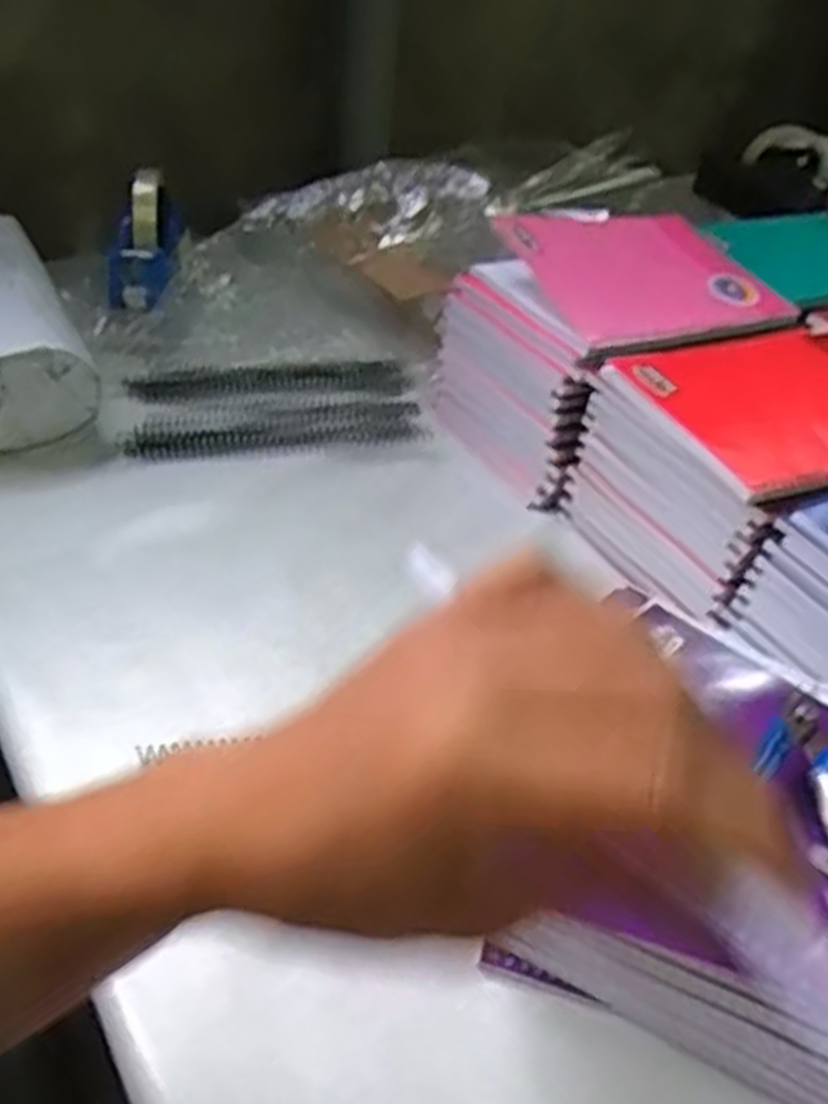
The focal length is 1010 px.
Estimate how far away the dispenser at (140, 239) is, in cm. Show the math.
Endpoints: (159, 170), (114, 309)
Real span ≈ 12.6 cm
Apparent span = sqrt((159 - 114)^2 + (309 - 170)^2) = 146 px
Depth = focal length * real span / apparent span = 1010 * 12.6 / 146 = 87.2 cm
